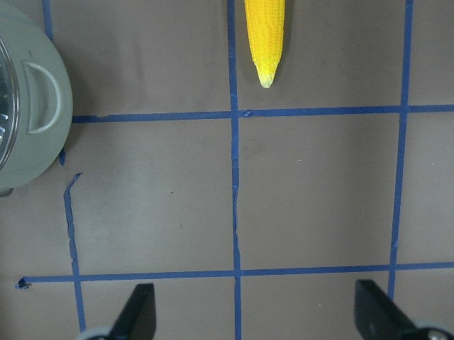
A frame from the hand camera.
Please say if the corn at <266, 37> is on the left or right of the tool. Right, as far as I can tell.
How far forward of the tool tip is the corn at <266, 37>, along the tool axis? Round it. That'd be 0.26 m.
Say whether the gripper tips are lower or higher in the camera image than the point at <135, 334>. In the camera image, the gripper tips appear higher than the point at <135, 334>.
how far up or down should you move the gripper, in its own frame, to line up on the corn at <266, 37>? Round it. It's 0.19 m up.
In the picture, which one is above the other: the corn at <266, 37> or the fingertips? The corn at <266, 37> appears above the fingertips in the picture.
